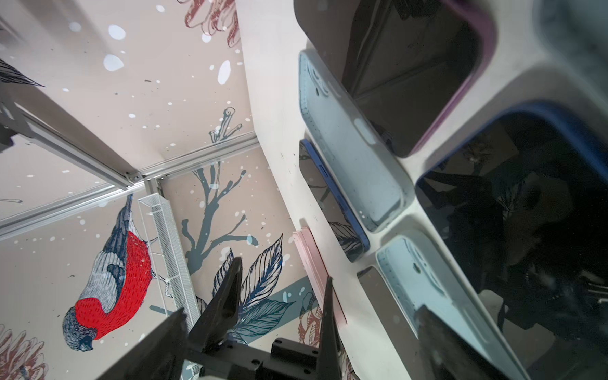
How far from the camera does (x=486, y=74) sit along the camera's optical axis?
85 mm

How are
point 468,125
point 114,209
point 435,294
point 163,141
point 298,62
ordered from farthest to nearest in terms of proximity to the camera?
point 114,209 → point 163,141 → point 298,62 → point 435,294 → point 468,125

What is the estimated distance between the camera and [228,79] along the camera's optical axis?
553 millimetres

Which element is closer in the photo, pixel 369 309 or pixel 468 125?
pixel 468 125

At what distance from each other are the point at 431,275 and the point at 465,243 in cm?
5.6

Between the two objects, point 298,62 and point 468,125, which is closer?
point 468,125

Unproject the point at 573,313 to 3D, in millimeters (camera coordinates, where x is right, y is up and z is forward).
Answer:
(92, -39, 80)

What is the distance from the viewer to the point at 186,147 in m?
0.71

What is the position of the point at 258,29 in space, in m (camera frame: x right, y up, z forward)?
(-0.063, 0.209, 0.321)

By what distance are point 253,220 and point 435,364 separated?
69.2 centimetres

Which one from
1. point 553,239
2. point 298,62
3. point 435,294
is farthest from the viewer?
point 298,62

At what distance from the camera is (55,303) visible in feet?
2.01

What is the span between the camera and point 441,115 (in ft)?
0.33

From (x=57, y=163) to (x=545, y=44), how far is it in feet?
2.70

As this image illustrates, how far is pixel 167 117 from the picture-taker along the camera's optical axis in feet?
1.90

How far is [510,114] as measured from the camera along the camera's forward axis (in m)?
0.07

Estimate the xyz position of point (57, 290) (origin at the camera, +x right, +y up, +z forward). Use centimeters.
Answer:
(-67.3, -25.5, 62.2)

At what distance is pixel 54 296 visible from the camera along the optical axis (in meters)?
0.62

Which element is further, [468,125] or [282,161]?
[282,161]

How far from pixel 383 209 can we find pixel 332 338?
11.2 cm

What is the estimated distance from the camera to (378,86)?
13.1 centimetres

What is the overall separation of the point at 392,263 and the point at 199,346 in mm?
185

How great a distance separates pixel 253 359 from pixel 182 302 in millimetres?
510
